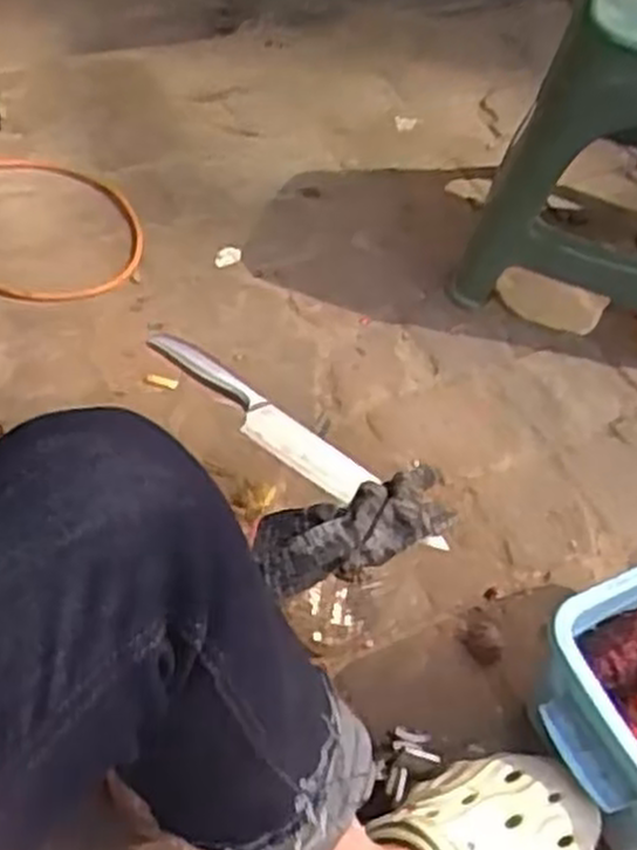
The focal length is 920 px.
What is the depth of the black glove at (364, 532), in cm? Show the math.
Opposite edges: (258, 568), (444, 507)
Real size ≈ 14.6 cm
Size in pixels = √((444 - 258)² + (568 - 507)²) = 196 px
Distance from the camera = focal length · real size / size in pixels = 920 · 14.6 / 196 = 68.5 cm
